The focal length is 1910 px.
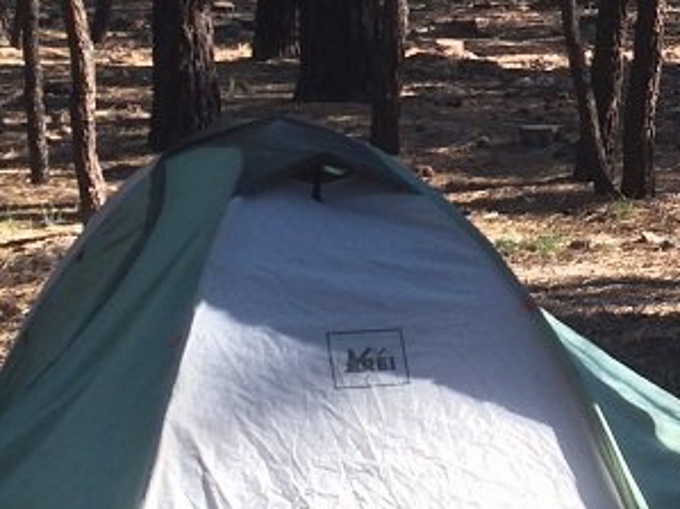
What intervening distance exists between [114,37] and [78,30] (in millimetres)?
12353

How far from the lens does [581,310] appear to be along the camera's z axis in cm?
1030

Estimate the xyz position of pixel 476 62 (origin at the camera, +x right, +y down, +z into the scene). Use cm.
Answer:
(146, -207, 2060)

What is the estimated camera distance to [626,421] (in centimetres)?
697

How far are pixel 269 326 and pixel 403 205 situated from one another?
65 centimetres

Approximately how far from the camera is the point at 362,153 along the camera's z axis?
253 inches

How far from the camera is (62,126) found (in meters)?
18.4

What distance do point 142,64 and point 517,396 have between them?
16086 millimetres

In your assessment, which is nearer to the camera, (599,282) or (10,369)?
(10,369)

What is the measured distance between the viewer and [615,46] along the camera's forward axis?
13493 mm

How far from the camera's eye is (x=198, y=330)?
19.9ft

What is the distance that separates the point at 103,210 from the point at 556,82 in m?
12.4

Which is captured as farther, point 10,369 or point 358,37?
point 358,37

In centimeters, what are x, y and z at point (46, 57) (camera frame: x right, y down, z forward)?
(-344, -234, 2361)

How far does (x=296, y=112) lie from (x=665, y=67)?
18.1ft

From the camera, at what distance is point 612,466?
6147mm

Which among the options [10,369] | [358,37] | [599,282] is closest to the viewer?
[10,369]

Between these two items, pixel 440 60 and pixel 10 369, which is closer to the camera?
pixel 10 369

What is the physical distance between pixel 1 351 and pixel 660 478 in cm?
468

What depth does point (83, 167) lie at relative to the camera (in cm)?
1271

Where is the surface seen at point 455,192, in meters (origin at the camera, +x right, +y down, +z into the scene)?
(0.86, -0.46, 14.20)

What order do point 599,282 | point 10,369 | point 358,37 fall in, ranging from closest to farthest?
point 10,369, point 599,282, point 358,37

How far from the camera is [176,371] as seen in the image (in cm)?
597
